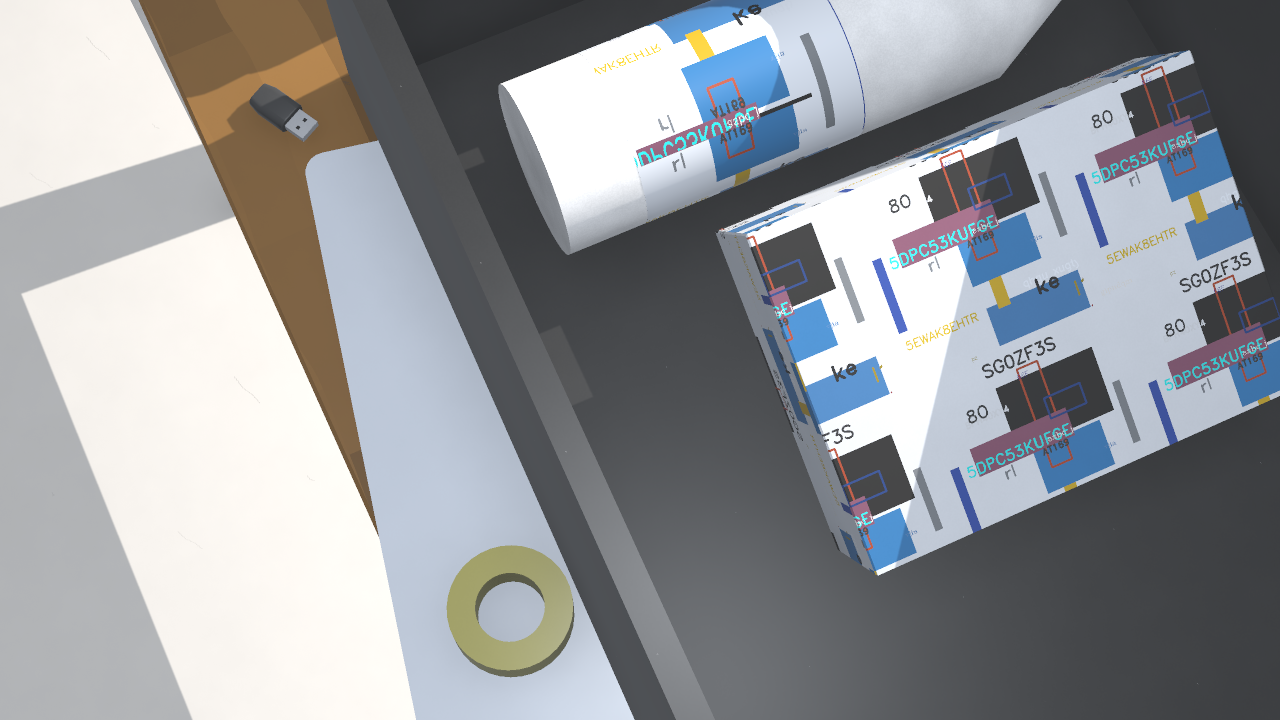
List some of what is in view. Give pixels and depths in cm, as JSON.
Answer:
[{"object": "box", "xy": [1011, 309], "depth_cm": 83.0}]

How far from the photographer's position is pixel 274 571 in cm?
152.9

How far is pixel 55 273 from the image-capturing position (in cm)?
161.3

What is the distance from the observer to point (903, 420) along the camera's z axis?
2.709 feet

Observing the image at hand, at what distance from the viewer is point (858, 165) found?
3.127 ft

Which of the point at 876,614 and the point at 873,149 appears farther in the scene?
the point at 873,149

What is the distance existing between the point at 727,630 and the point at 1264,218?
0.341 metres

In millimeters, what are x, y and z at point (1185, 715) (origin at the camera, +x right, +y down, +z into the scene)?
(251, 163, 864)

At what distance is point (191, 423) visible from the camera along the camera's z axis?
5.150 feet

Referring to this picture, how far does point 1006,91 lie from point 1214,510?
0.237 m

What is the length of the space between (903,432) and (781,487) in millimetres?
91

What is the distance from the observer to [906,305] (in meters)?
0.821

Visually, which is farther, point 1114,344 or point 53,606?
point 53,606

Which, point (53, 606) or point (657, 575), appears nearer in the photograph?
point (657, 575)

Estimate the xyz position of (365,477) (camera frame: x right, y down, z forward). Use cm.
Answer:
(-13.2, 5.6, 90.2)

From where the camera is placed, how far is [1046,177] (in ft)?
2.716

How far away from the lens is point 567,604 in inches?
33.95

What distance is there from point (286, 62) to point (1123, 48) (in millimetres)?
434
